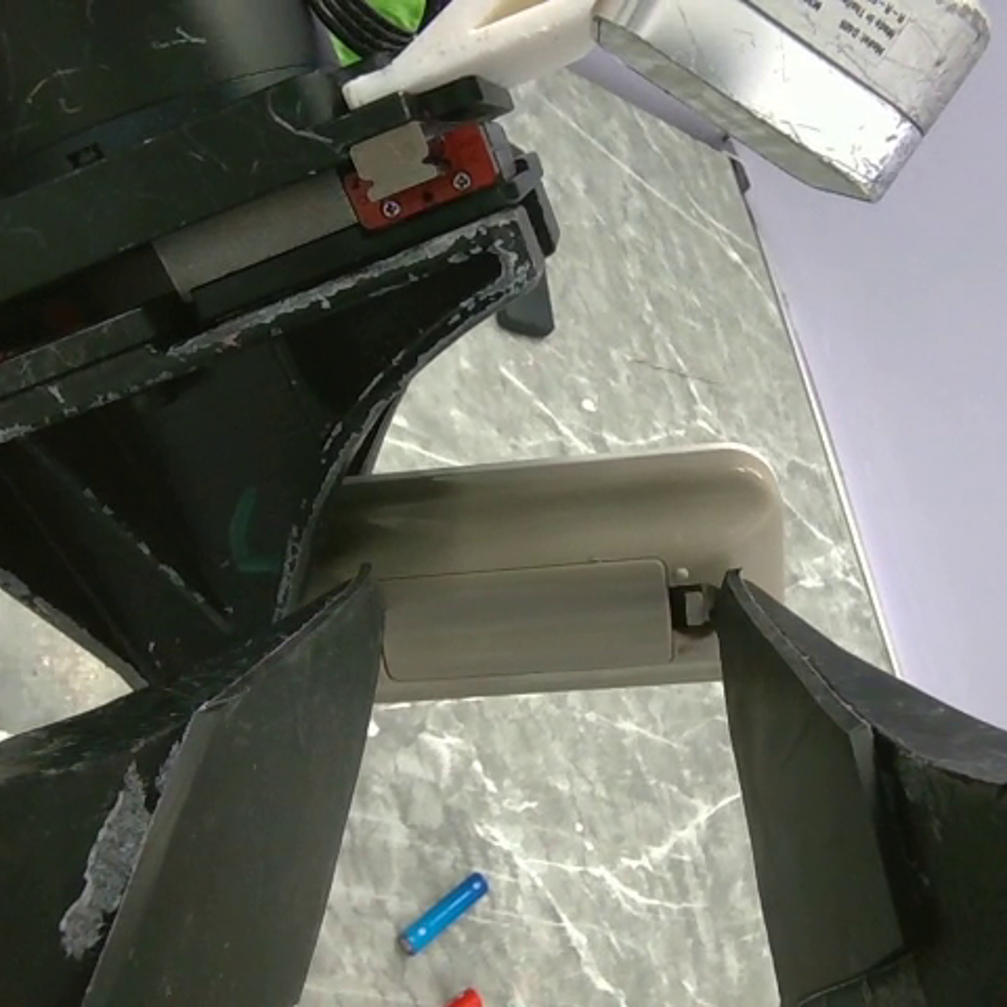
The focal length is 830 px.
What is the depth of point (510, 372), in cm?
50.3
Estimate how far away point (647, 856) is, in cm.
43.2
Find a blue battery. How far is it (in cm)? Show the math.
Location: (468, 892)
Opposite edges: (403, 949), (484, 878)
Size in pixels = √((484 − 403)² + (949 − 878)²) = 108 px
Actual size ≈ 4.3 cm
Depth = focal length × actual size ÷ size in pixels = 830 × 4.3 ÷ 108 = 33.0 cm
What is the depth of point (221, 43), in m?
0.11
